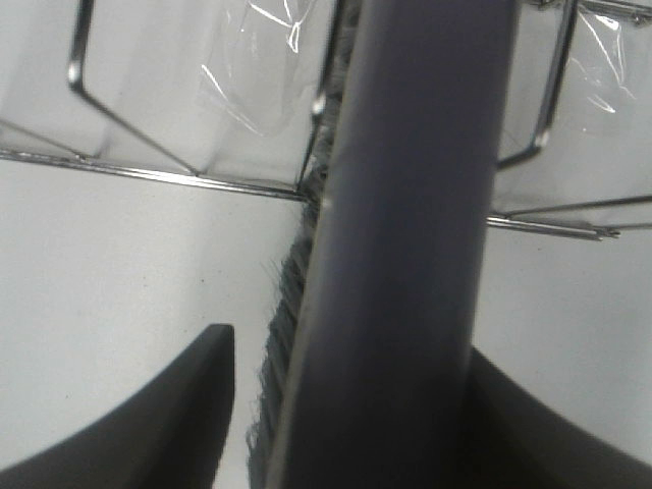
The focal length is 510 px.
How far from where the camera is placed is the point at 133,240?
184 millimetres

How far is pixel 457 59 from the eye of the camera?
0.282ft

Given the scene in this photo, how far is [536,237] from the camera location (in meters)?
0.190

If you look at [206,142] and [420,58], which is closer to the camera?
[420,58]

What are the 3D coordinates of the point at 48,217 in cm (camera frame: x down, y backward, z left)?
(-0.3, -18.2, 9.9)

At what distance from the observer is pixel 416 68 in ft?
0.281

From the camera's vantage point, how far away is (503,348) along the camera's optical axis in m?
0.192

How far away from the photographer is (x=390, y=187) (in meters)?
0.083

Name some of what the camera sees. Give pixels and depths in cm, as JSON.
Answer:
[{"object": "purple brush handle", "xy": [408, 234], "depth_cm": 8.2}]

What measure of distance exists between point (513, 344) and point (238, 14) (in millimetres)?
157

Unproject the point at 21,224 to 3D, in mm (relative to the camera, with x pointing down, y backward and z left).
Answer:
(-1, -182, 108)

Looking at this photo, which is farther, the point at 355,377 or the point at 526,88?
the point at 526,88

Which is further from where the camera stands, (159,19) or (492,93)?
(159,19)

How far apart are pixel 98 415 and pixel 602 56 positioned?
8.86 inches

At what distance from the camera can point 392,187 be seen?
3.27 inches

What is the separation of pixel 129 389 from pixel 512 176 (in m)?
0.160

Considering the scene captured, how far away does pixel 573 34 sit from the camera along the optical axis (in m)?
0.187

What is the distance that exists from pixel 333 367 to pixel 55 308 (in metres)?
0.141
